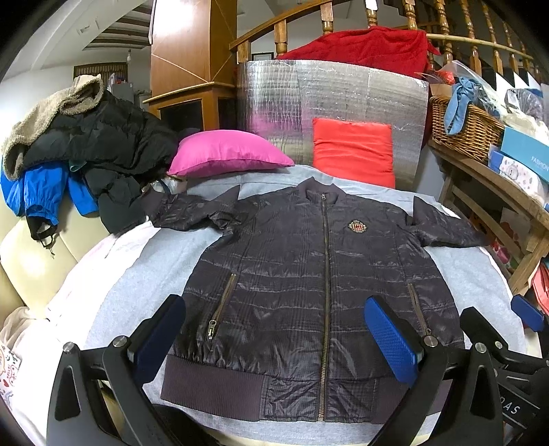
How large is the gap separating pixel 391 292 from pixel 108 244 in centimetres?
73.3

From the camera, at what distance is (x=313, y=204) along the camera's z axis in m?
0.619

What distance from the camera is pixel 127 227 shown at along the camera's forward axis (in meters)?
0.552

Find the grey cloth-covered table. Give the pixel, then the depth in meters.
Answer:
(113,291), 0.350 meters

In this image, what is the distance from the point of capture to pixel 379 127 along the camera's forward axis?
867 millimetres

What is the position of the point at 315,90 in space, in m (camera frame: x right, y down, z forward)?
(0.216, -0.736, 0.877)

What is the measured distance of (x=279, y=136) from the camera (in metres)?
1.083

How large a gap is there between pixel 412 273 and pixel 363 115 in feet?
2.904

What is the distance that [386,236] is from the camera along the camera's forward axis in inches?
18.74

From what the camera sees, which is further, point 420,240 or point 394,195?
point 394,195

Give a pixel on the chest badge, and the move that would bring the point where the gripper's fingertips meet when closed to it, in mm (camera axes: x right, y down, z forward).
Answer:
(358, 227), offset (224, -56, 394)

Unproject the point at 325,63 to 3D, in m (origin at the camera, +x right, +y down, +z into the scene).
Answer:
(0.265, -0.864, 0.775)

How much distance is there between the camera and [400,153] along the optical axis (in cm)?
92.5

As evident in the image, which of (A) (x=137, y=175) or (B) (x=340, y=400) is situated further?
(A) (x=137, y=175)

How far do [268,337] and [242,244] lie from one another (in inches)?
9.45

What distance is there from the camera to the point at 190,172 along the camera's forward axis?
0.601m

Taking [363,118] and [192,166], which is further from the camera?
[363,118]

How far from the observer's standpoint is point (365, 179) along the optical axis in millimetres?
839

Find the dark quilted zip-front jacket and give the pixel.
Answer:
(319, 284)

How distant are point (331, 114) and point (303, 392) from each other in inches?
44.37
